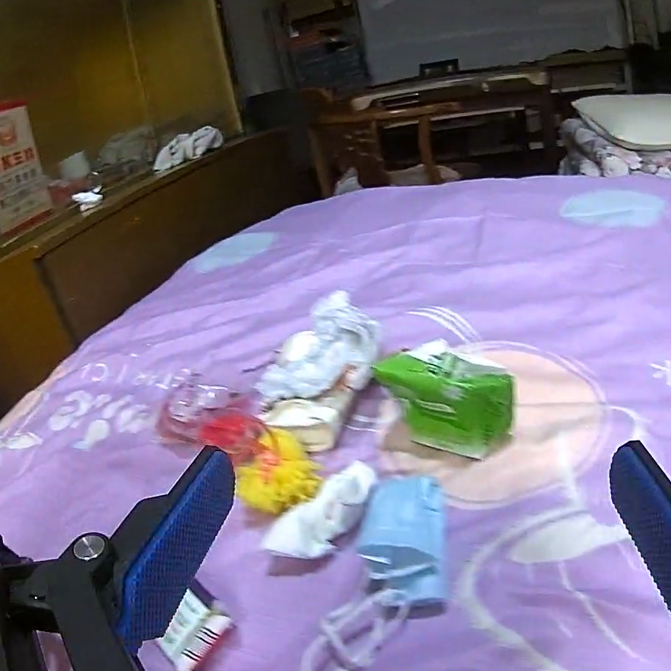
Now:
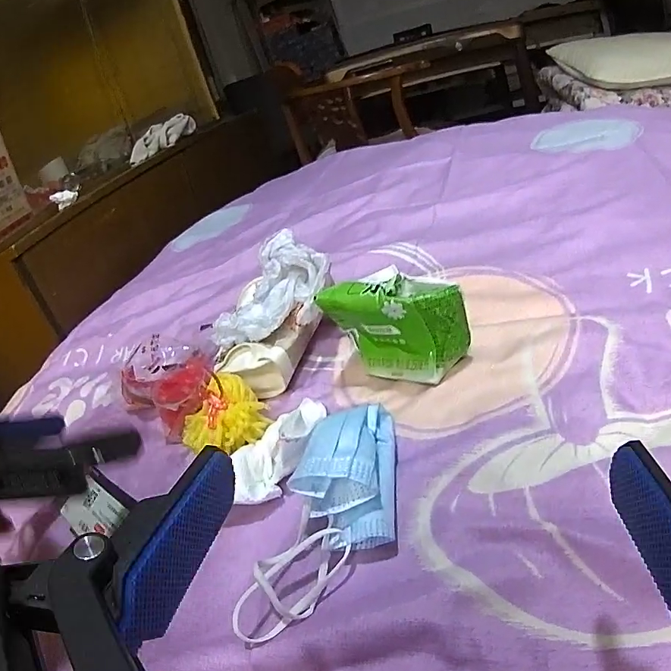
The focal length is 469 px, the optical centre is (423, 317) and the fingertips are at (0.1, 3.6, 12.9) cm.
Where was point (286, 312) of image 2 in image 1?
[338, 374]
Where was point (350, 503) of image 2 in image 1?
[410, 568]
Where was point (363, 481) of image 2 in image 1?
[422, 549]
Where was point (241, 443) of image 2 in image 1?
[295, 500]
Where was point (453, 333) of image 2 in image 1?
[502, 416]
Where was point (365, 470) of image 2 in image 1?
[421, 538]
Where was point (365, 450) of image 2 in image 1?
[420, 520]
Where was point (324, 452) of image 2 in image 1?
[387, 521]
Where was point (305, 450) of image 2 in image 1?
[368, 518]
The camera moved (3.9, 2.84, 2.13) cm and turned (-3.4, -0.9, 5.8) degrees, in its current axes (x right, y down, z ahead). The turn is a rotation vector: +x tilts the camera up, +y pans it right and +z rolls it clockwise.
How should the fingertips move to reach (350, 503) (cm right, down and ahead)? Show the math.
In image 1: (410, 568)
Lens distortion: too large to triangulate
Depth ≈ 18.2 cm
Right of the camera ≈ -3.0 cm
Down from the camera ≈ 7.7 cm
Offset = (right, down, depth) − fingertips = (-3.0, 7.7, 18.2) − (0.1, 3.6, 12.9) = (-3.1, 4.1, 5.3) cm
Would the fingertips close on that exact spot? no
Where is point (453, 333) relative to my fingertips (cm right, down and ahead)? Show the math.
In image 1: (502, 416)
Lens distortion: small
Corrected for the turn = (502, 416) rotated by (3.4, 0.9, -5.8) degrees = (517, 379)
Shift in x = 517 − 453 = 64 px
Pixels from centre = 517 − 423 = 94 px
Depth = (focal length × move right − pixels from centre × move ahead) ÷ shift = (469 × 3.9 − 94 × 2.13) ÷ 64 = (1829.1 − 200.22) ÷ 64 = 1628.88 ÷ 64 = 25.5 cm
Right of the camera = (x − centre x) × depth ÷ focal length = (453 − 423) × 25.5 ÷ 469 = 1.6 cm
Down from the camera = (y − centre y) × depth ÷ focal length = (333 − 317) × 25.5 ÷ 469 = 0.9 cm
Offset = (right, down, depth) − fingertips = (1.6, 0.9, 25.5) − (0.1, 3.6, 12.9) = (1.5, -2.7, 12.6) cm
Would the fingertips close on that exact spot? no
